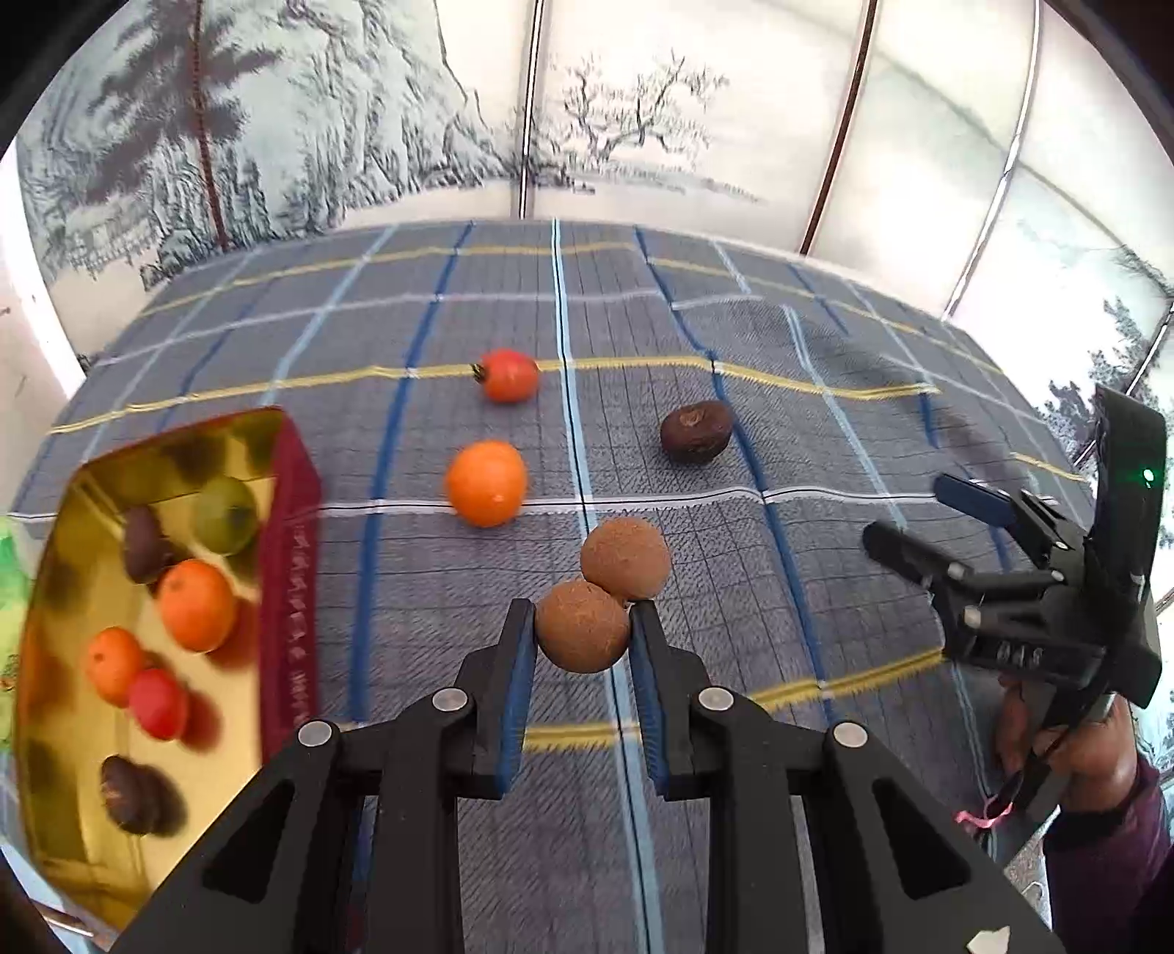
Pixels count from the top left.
Operator: In a depth visualization where nearer surfaces are drawn brighter, which would appear brighter, the dark wrinkled fruit seen at (695,432) or the brown round fruit seen at (580,627)?
A) the brown round fruit
B) the dark wrinkled fruit
Robot: A) the brown round fruit
Operator: With only the camera's flash as light, would the red tomato seen at (507,376) receive less flash light than the brown round fruit seen at (580,627)?
A) no
B) yes
Robot: B) yes
Operator: If you swept your eyes up from the bottom edge of the picture, which of the brown round fruit seen at (580,627) or the dark wrinkled fruit seen at (695,432) would you come to first?
A) the brown round fruit
B) the dark wrinkled fruit
Robot: A) the brown round fruit
Operator: If the dark wrinkled fruit seen at (695,432) tows the small orange seen at (486,475) behind it, which way is the pair heading in the image, left or right?
A) left
B) right
Robot: B) right
Operator: To tow the dark wrinkled fruit seen at (695,432) farther from the small orange seen at (486,475), which way should the robot drag it, right or left?
A) left
B) right
Robot: B) right
